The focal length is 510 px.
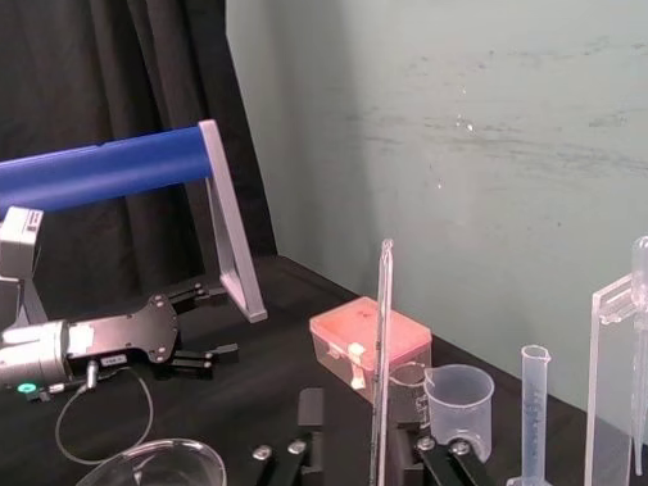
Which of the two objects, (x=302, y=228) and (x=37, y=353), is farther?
(x=302, y=228)

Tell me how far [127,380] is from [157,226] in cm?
59.1

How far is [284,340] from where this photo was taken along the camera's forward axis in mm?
653

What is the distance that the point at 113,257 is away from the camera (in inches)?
47.32

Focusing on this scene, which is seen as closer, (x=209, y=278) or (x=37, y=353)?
(x=37, y=353)

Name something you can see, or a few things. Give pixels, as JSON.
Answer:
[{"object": "thermometer", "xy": [383, 349]}]

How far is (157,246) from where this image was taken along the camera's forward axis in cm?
116.2

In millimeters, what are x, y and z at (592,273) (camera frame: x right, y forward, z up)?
(378, 707, -43)

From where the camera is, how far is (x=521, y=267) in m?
0.814

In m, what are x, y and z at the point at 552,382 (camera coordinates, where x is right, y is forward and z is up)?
(0.380, 0.840, -0.233)

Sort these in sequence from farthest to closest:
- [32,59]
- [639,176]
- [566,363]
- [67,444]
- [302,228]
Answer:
[302,228], [32,59], [566,363], [639,176], [67,444]

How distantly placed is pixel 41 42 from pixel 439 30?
0.894 meters

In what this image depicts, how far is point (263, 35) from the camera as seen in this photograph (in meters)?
1.319

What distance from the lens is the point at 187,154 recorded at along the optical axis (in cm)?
66.8

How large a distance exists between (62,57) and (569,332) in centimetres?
117.3

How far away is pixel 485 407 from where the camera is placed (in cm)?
39.8

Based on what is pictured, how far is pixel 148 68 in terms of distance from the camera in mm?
1051

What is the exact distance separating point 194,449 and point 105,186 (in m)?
0.418
